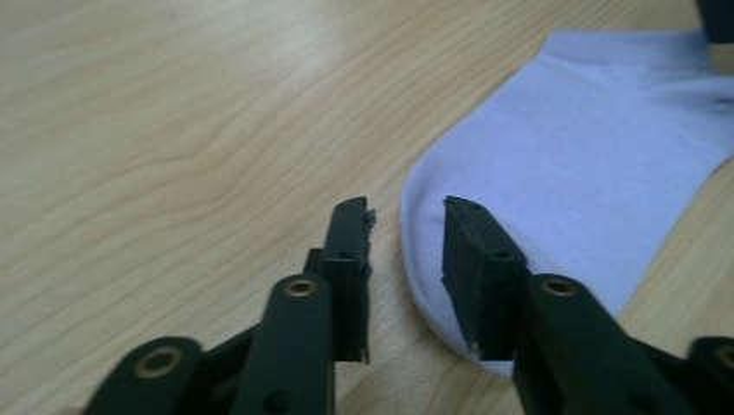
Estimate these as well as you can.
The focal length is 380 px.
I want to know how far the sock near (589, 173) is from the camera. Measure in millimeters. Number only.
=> 130
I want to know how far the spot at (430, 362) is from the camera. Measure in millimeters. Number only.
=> 111
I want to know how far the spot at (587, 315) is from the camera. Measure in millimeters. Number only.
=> 61
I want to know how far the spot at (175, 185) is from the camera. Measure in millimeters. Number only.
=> 144
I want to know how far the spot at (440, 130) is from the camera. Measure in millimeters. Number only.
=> 158
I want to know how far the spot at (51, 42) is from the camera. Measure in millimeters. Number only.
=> 189
